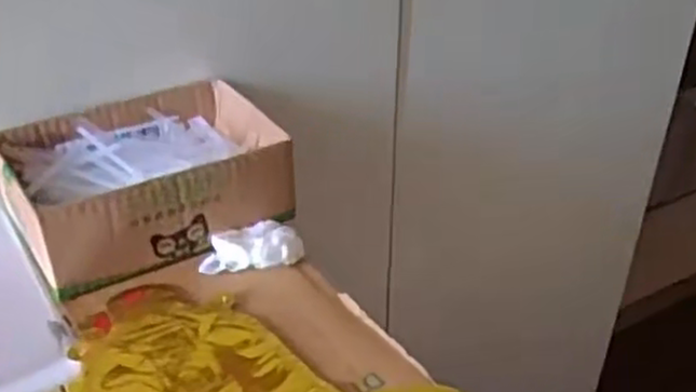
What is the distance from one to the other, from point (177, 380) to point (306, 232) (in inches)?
16.56

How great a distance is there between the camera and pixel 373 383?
46.1cm

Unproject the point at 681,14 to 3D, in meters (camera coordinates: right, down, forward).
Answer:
(0.434, -0.236, 1.002)

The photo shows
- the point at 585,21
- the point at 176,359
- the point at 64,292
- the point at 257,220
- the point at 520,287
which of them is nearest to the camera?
the point at 176,359

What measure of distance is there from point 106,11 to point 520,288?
0.722 m

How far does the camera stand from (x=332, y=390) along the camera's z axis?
450 millimetres

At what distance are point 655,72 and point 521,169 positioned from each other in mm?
222

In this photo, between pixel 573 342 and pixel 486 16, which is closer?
pixel 486 16

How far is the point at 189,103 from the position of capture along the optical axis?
65.3 centimetres

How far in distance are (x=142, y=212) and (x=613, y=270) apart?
849 millimetres

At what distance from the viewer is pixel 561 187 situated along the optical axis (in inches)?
44.09

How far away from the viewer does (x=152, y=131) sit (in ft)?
2.101

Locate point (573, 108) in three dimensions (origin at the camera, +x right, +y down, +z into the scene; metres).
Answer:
(0.318, -0.123, 1.090)

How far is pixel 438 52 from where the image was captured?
3.495ft

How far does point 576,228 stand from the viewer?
1137 millimetres

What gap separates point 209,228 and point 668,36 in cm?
73.4

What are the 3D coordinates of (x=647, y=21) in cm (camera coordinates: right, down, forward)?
(39.7, -23.2, 102.1)

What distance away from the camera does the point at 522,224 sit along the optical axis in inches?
44.51

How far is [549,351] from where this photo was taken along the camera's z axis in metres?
1.189

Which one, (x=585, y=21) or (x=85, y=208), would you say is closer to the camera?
(x=85, y=208)

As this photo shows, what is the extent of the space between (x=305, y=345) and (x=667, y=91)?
2.505 ft

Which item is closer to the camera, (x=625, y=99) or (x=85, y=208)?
(x=85, y=208)

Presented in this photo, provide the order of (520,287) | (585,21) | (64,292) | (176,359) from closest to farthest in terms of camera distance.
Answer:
(176,359) < (64,292) < (585,21) < (520,287)
